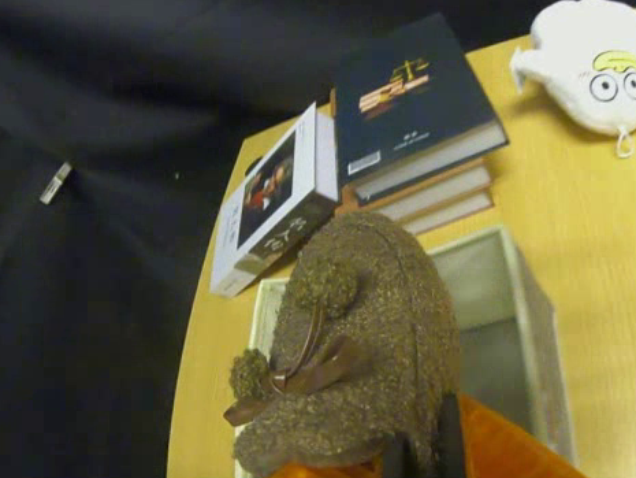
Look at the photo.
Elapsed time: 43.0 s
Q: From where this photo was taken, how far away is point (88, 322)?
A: 0.863 metres
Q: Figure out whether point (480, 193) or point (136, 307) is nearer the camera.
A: point (480, 193)
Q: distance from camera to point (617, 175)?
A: 0.374 metres
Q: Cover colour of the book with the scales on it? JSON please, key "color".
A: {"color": "dark blue"}
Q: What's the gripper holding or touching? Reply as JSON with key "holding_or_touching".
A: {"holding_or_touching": "brown fuzzy hat-like item with pom-poms"}
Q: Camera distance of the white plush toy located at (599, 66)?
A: 0.343 metres
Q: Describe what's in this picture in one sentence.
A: A brown fuzzy hat-like item with pom-poms is at the orange gripper over an open pale bin on a light wooden table, with a few books and a white plush toy with cartoon eyes nearby.
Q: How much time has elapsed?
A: 43.0 s
